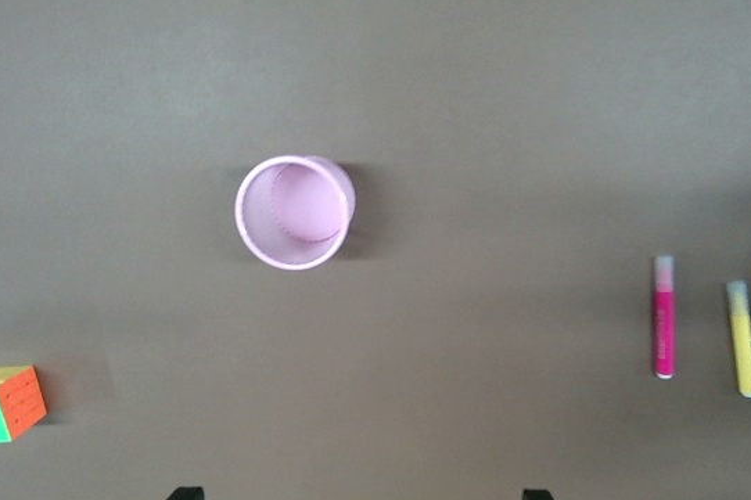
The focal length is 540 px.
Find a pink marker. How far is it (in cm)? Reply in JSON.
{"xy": [663, 262], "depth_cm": 53.0}
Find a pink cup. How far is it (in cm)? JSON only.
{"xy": [297, 200], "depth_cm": 51.4}
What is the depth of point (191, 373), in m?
0.578
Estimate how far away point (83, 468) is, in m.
0.618
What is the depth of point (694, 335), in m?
0.558
